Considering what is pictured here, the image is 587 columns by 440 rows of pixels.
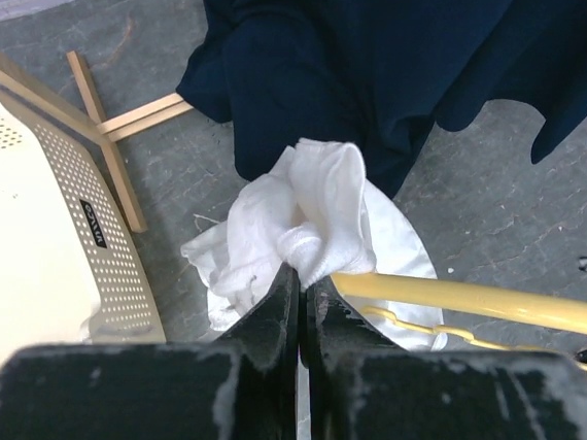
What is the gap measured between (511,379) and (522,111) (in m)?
0.61

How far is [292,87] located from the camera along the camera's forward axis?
50.0 cm

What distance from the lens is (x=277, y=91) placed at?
50.1 centimetres

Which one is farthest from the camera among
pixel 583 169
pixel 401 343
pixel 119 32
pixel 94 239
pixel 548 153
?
pixel 119 32

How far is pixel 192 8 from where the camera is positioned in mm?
588

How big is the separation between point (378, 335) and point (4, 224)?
606 mm

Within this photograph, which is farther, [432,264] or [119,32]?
[119,32]

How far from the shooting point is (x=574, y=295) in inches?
19.54

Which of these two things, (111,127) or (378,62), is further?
(111,127)

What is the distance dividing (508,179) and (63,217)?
52.6 cm

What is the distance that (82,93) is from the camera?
1.805ft

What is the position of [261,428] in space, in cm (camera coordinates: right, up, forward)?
(-0.4, -2.5, 4.8)

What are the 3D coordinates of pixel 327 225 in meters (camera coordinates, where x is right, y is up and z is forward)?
(0.012, -0.002, 0.142)

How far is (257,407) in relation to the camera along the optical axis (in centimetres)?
4.4

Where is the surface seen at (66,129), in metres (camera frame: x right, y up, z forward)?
(-0.313, 0.125, 0.563)

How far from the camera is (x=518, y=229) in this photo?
1.684ft

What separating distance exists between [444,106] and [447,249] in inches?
8.53

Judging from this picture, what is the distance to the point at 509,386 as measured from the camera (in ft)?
0.10

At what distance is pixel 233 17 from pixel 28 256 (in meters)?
0.41

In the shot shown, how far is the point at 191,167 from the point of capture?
55.1 centimetres

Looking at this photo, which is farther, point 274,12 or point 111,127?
point 111,127

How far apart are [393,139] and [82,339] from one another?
36.3 cm

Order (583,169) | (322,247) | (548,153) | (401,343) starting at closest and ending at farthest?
(322,247), (548,153), (401,343), (583,169)
